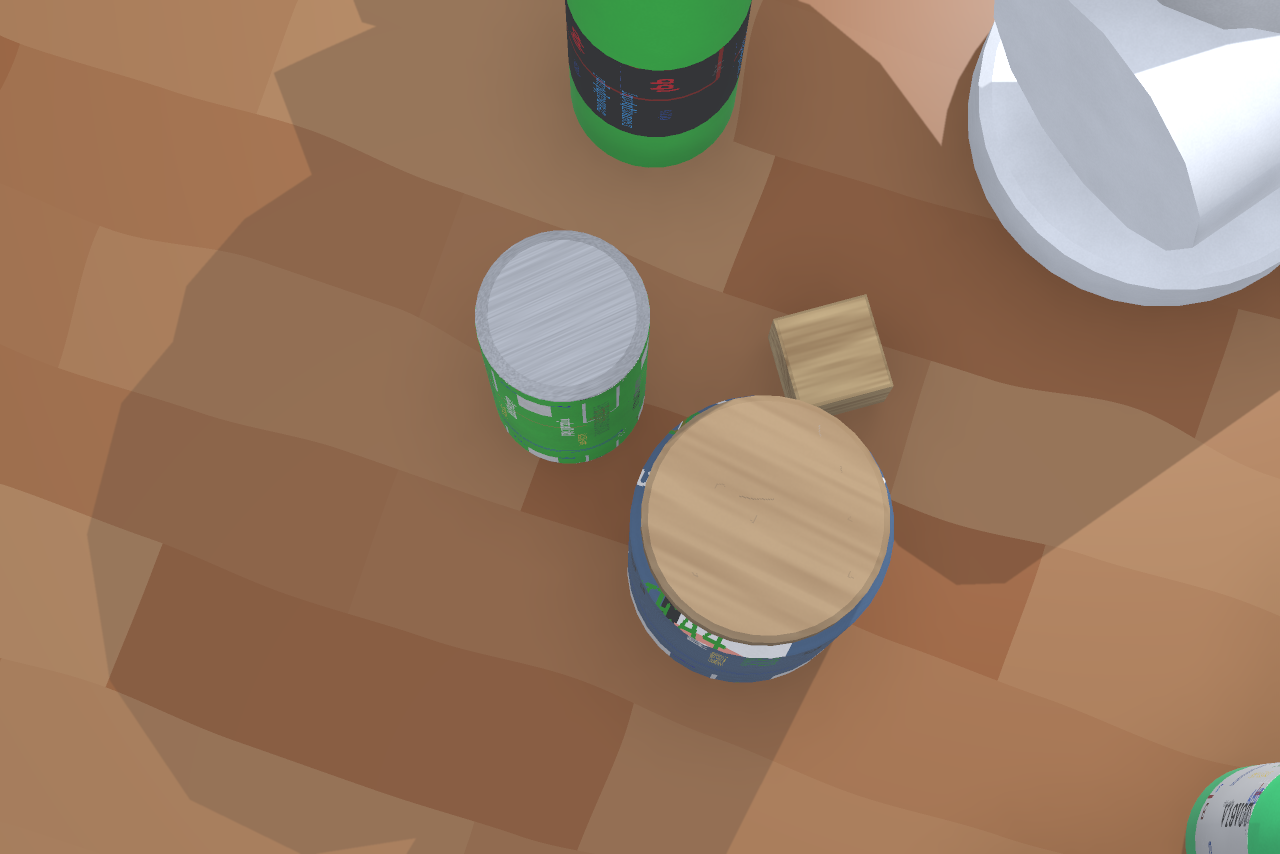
direct distance the jar @ (757,537)–the point at (290,613): 21 centimetres.
the can @ (565,344) z-depth: 75 centimetres.
d(the point at (322,50), the point at (637,611)): 23 centimetres.
